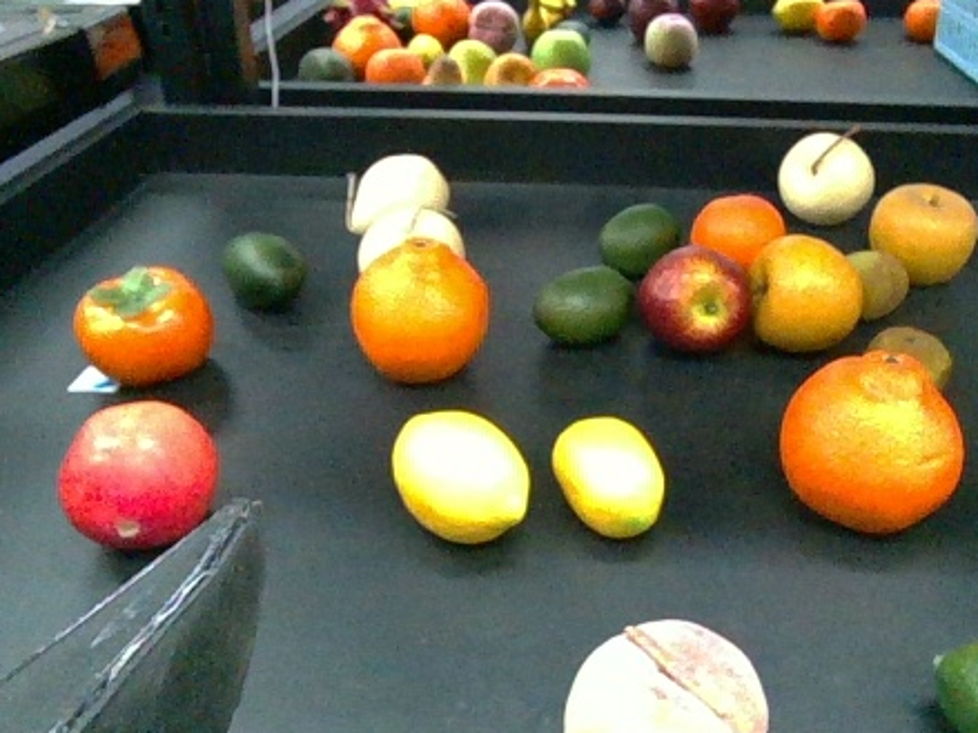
Q: Left of the end effector or right of it, where's the lemon near column 462, row 475?
A: Confirmed: left.
Q: Is the gripper going to be short of the lemon near column 462, row 475 even after moving 70 cm in the direction it points?
A: no
